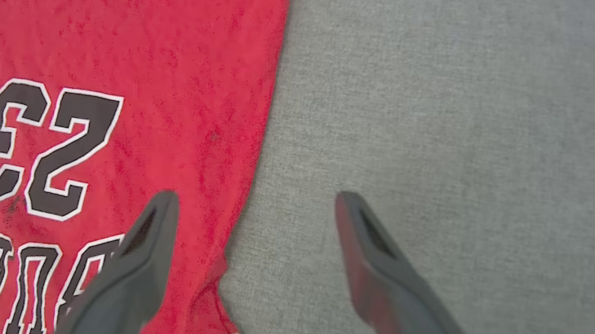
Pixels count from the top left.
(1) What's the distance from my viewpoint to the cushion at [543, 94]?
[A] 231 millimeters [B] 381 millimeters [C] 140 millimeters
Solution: [A] 231 millimeters
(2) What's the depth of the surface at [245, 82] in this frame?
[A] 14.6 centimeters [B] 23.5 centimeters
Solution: [B] 23.5 centimeters
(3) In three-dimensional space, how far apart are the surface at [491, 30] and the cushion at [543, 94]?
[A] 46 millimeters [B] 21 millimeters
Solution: [A] 46 millimeters
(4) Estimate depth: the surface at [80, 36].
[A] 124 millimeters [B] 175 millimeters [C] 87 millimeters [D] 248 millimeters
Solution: [D] 248 millimeters
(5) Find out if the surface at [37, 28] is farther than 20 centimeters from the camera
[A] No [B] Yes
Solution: [B] Yes
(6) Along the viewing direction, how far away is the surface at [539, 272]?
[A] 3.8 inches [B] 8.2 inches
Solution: [B] 8.2 inches
